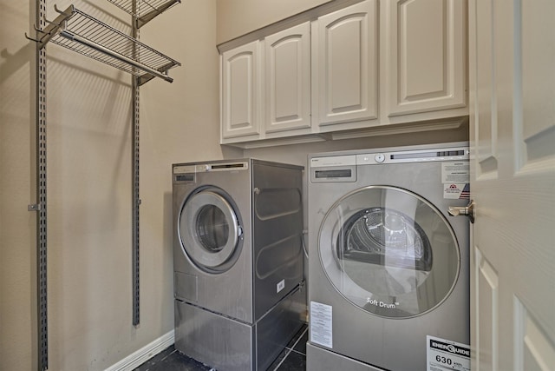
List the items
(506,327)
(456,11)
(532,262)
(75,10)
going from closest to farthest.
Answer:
(532,262)
(506,327)
(75,10)
(456,11)

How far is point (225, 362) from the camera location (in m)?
1.36

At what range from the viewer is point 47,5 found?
3.57 ft

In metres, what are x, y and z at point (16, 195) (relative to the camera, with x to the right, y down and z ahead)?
(-1.09, 0.04, 1.02)

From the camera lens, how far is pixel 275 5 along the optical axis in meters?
1.73

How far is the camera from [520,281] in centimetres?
38

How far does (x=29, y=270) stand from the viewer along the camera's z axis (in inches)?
41.3

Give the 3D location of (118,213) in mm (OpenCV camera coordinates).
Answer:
(-886, 154, 1363)

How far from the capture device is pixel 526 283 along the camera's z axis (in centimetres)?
35

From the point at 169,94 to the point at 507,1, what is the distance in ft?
5.47

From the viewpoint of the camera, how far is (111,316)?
52.6 inches

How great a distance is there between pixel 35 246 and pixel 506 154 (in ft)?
5.33

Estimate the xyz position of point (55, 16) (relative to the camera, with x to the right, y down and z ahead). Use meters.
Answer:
(-1.02, -0.78, 1.13)

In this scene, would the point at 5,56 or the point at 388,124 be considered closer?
the point at 5,56

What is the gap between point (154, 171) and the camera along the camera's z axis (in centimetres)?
154

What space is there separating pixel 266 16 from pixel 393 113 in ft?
3.76

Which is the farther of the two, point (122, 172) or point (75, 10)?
point (122, 172)

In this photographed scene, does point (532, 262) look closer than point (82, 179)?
Yes

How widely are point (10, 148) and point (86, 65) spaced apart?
528 millimetres

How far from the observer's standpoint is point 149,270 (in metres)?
1.51

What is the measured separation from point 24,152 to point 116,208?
450mm

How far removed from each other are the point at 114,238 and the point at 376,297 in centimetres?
138

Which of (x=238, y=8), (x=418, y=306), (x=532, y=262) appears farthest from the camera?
(x=238, y=8)
